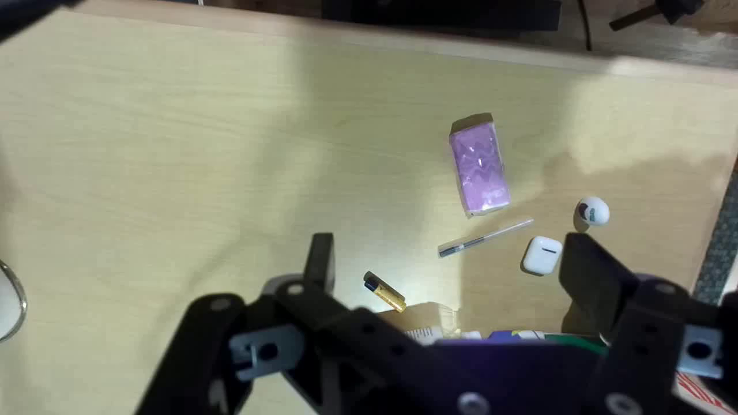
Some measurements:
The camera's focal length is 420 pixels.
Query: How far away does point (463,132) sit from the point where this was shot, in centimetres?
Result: 54 cm
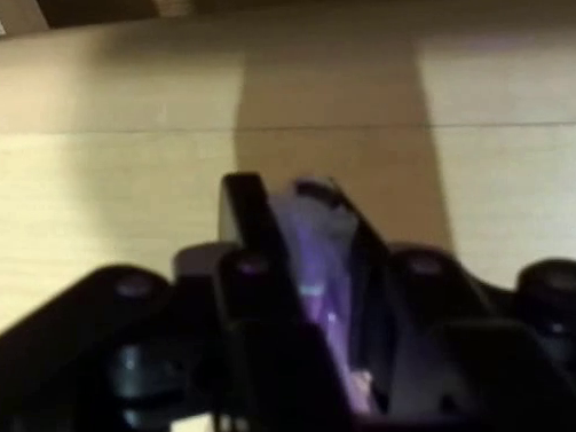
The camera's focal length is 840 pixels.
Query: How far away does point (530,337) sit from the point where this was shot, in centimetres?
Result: 11 cm
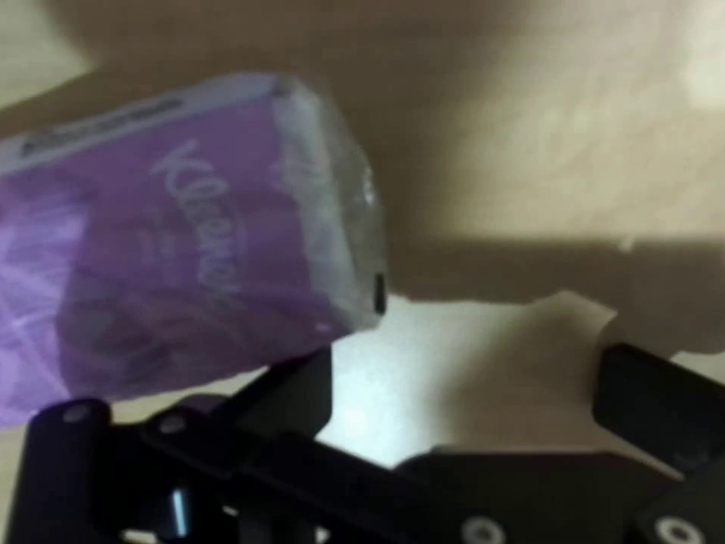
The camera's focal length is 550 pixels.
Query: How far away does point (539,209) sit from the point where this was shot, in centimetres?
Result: 12 cm
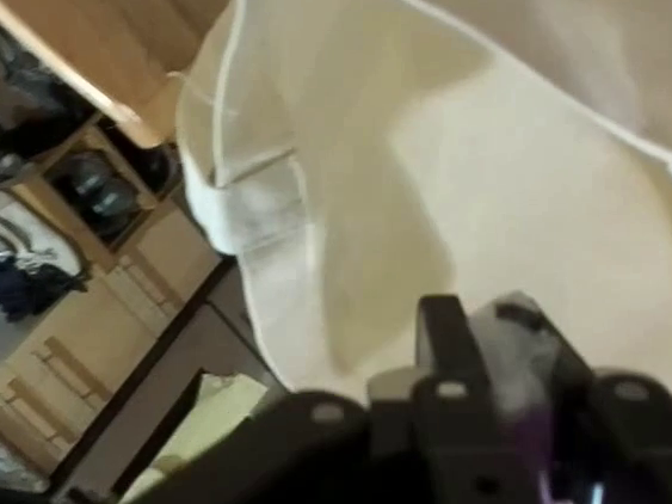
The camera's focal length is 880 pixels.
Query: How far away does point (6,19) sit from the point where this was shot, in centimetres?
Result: 71 cm
